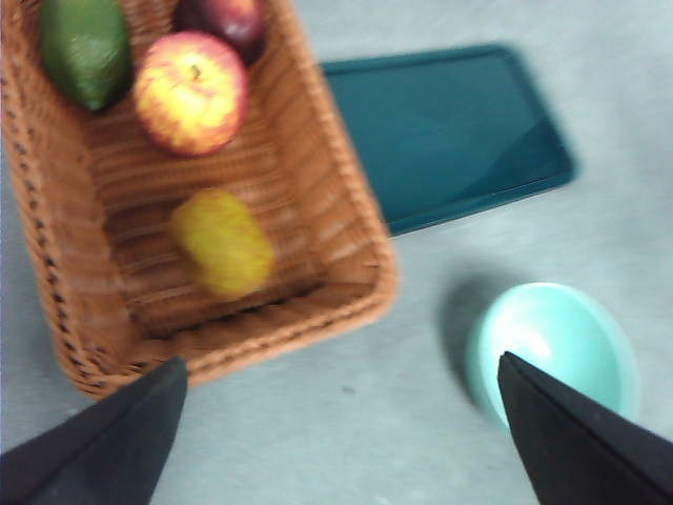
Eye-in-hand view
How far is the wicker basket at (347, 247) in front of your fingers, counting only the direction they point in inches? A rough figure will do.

~8 inches

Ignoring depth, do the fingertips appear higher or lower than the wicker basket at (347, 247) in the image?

Lower

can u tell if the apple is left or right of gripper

Left

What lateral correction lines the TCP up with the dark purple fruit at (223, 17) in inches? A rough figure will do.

Left by 3 inches

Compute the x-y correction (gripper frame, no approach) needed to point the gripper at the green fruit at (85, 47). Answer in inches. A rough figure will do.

Left by 6 inches, then up by 3 inches

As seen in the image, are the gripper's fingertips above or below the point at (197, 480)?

Above

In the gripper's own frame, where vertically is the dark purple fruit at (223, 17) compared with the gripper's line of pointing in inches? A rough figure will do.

Up by 4 inches

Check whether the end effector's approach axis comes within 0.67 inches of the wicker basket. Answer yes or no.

No

